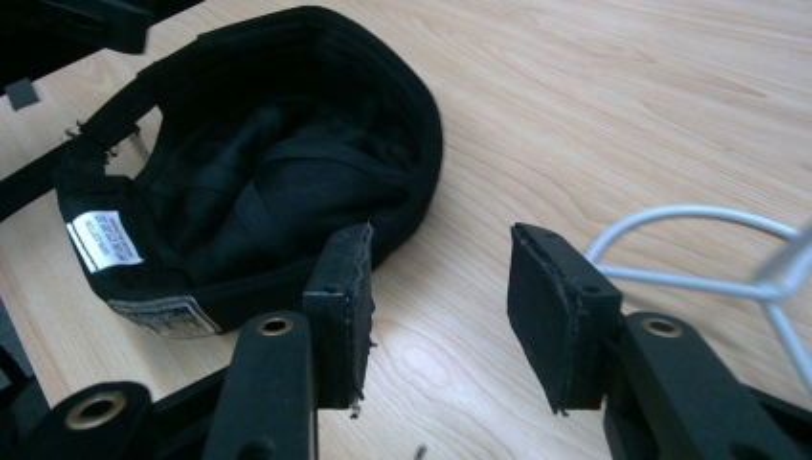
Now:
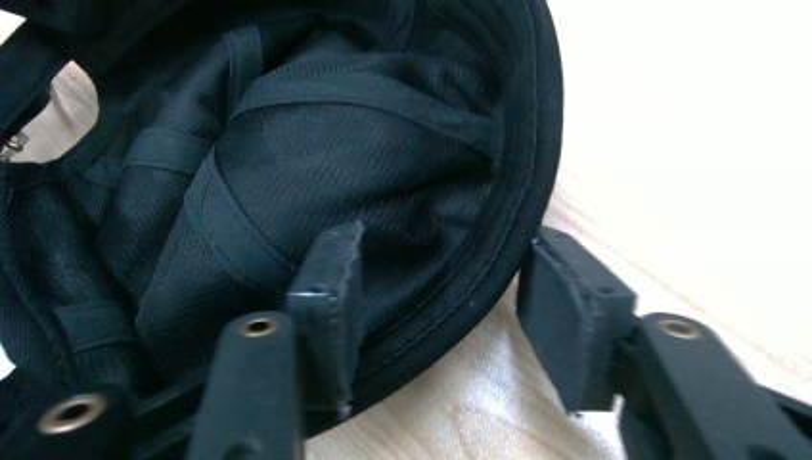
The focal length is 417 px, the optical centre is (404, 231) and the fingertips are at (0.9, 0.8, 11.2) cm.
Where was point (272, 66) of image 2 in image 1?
[287, 134]
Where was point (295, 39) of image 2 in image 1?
[300, 116]
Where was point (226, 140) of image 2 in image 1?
[260, 175]
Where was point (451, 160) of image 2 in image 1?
[386, 193]
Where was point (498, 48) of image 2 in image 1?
[420, 139]
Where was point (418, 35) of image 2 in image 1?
[376, 125]
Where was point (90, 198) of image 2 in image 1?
[155, 203]
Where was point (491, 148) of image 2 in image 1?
[410, 189]
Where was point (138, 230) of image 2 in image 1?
[199, 227]
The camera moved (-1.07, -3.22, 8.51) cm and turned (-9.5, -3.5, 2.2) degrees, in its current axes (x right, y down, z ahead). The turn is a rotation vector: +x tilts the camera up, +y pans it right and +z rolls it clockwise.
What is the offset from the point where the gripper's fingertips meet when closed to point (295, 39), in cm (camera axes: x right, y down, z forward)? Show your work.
In image 1: (300, 116)
Lens distortion: small
Corrected for the turn = (300, 116) rotated by (9.5, 3.5, -2.2) degrees = (315, 43)
Shift in x = 315 − 295 = 20 px
Pixels from centre = 315 − 404 = -89 px
Depth = (focal length × move right − pixels from centre × move ahead) ÷ shift = (417 × (-1.07) − (-89) × 8.51) ÷ 20 = (-446.19 − (-757.39)) ÷ 20 = 311.2 ÷ 20 = 15.6 cm
Right of the camera = (x − centre x) × depth ÷ focal length = (295 − 404) × 15.6 ÷ 417 = -4.1 cm
Down from the camera = (y − centre y) × depth ÷ focal length = (39 − 231) × 15.6 ÷ 417 = -7.2 cm
From the fingertips = (right, down, depth) − fingertips = (-4.1, -7.2, 15.6) − (0.9, 0.8, 11.2) = (-5.0, -8.0, 4.4) cm
Would the fingertips close on that exact spot? no
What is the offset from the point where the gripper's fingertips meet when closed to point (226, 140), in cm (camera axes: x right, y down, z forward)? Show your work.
In image 1: (260, 175)
Lens distortion: small
Corrected for the turn = (260, 175) rotated by (9.5, 3.5, -2.2) degrees = (280, 109)
Shift in x = 280 − 226 = 54 px
Pixels from centre = 280 − 404 = -124 px
Depth = (focal length × move right − pixels from centre × move ahead) ÷ shift = (417 × (-1.07) − (-124) × 8.51) ÷ 54 = (-446.19 − (-1055.24)) ÷ 54 = 609.05 ÷ 54 = 11.3 cm
Right of the camera = (x − centre x) × depth ÷ focal length = (226 − 404) × 11.3 ÷ 417 = -4.8 cm
Down from the camera = (y − centre y) × depth ÷ focal length = (140 − 231) × 11.3 ÷ 417 = -2.5 cm
From the fingertips = (right, down, depth) − fingertips = (-4.8, -2.5, 11.3) − (0.9, 0.8, 11.2) = (-5.7, -3.3, 0.1) cm
Would the fingertips close on that exact spot? no
